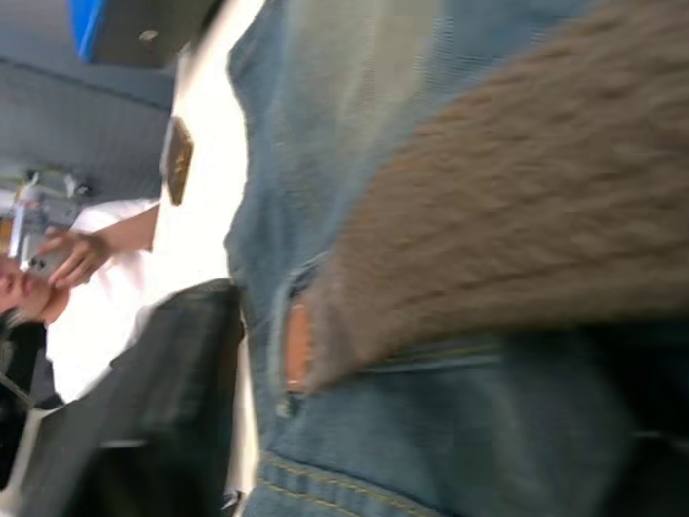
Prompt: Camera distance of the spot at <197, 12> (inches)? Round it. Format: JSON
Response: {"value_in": 17}

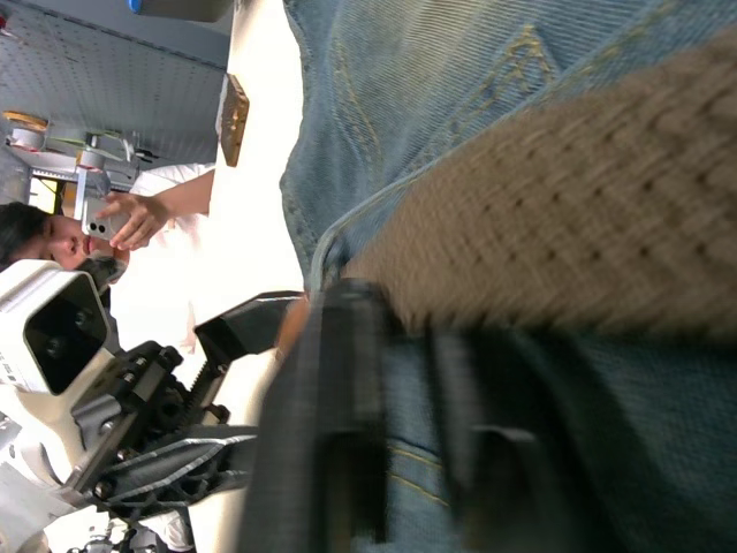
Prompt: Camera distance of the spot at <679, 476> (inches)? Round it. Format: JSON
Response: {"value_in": 3}

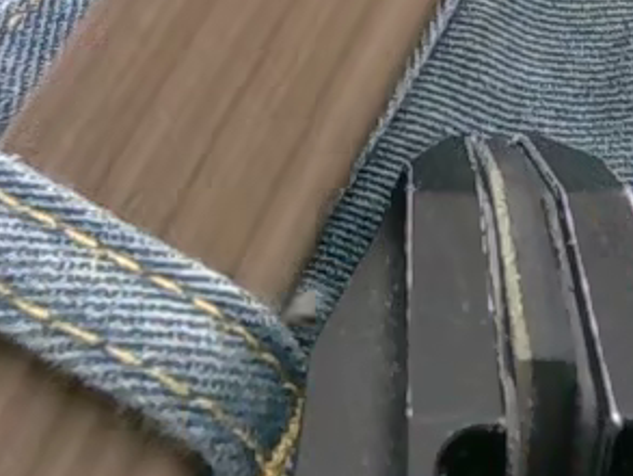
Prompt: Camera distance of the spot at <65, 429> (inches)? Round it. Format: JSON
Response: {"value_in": 3}

